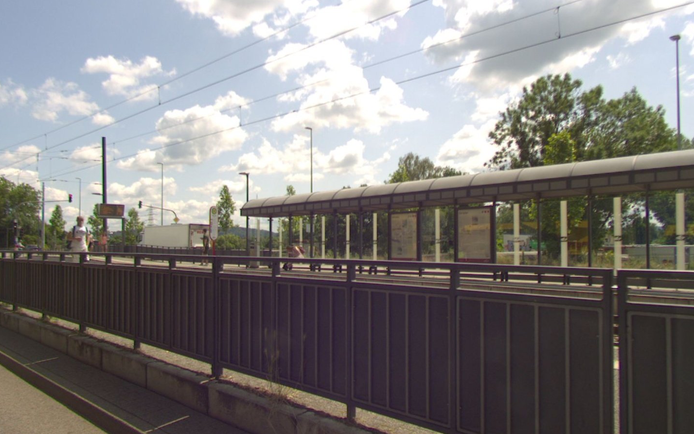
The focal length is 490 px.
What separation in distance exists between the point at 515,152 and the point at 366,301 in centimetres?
3833

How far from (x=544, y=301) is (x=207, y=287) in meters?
10.5

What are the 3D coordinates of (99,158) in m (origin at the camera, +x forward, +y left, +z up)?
(34.49, 17.87, 4.07)

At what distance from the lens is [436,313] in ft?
34.6

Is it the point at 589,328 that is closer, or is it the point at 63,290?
the point at 63,290

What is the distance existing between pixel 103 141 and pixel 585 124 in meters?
38.9

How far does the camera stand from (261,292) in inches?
640

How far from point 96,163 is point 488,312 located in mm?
31613

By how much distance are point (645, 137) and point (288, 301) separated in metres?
35.5

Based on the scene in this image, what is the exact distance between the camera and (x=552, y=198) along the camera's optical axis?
14.5 metres

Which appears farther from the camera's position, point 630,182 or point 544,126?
point 544,126

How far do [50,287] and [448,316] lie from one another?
740cm

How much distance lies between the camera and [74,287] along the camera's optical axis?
5.80 meters

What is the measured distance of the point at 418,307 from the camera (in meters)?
12.3

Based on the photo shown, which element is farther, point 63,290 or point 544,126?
point 544,126

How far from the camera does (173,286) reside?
58.1 ft

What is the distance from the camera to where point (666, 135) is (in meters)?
42.3

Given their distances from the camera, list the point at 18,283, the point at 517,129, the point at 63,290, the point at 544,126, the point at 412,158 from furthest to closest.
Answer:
the point at 412,158
the point at 517,129
the point at 544,126
the point at 18,283
the point at 63,290

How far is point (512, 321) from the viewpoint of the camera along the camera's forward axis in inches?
373

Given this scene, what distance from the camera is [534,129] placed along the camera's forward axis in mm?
44175

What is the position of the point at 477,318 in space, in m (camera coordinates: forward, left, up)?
(9.89, -2.64, -2.01)

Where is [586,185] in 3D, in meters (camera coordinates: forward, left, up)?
(12.32, -5.91, 0.75)

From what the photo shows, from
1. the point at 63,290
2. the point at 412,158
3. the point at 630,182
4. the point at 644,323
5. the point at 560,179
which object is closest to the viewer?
the point at 63,290
